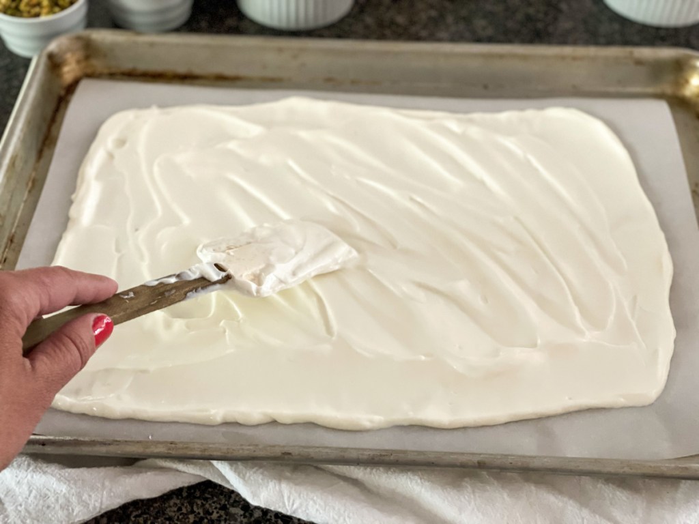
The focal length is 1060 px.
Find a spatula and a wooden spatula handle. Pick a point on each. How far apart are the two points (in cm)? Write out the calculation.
Spatula: pixel (221, 267), depth ≈ 62.4 cm
Wooden spatula handle: pixel (119, 307), depth ≈ 57.6 cm
Difference across the image ≈ 5.3 cm
Depth difference = 62.4 - 57.6 = 4.8 cm
Distance = √(difference across the image² + depth difference²) = √(5.3² + 4.8²) = 7.2 cm
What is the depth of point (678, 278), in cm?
68.0
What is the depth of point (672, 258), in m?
0.690
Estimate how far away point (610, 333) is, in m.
0.644
